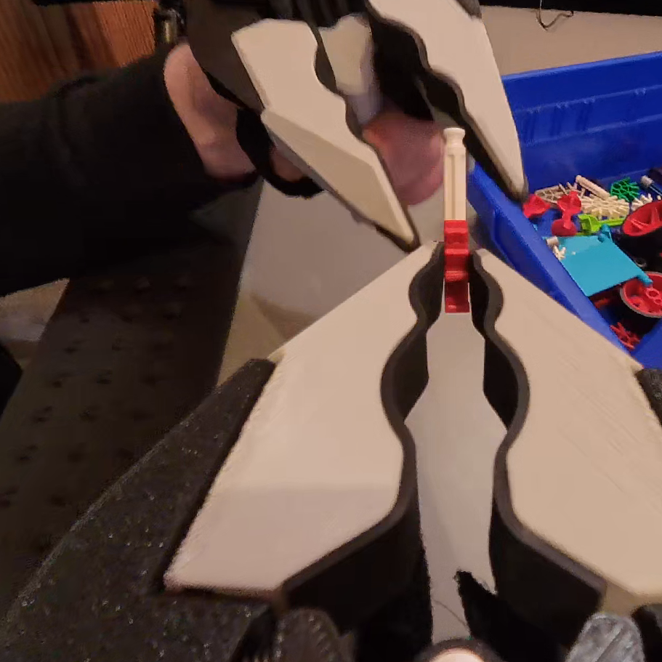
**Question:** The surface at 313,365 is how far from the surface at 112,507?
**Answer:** Approx. 3.3 cm.

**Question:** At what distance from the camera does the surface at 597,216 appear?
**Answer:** Approx. 40.6 cm.

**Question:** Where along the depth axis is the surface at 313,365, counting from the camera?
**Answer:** Approx. 9.8 cm.

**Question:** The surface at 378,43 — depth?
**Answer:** Approx. 20.2 cm.

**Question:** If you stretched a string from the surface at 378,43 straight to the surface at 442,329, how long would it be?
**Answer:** Approx. 20.4 cm.

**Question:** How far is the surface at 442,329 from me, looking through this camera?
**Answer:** Approx. 37.1 cm.

